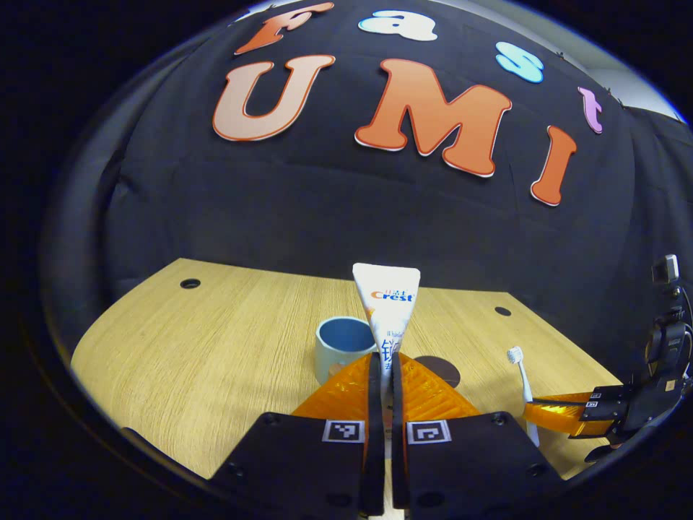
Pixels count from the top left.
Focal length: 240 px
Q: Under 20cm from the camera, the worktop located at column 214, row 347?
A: Nope
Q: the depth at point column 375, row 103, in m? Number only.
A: 0.459
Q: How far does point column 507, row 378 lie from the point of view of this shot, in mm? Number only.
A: 327
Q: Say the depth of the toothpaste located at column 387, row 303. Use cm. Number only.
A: 14.7
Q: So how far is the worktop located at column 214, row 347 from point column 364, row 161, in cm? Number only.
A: 57.3
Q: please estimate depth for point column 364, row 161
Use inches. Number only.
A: 21.0
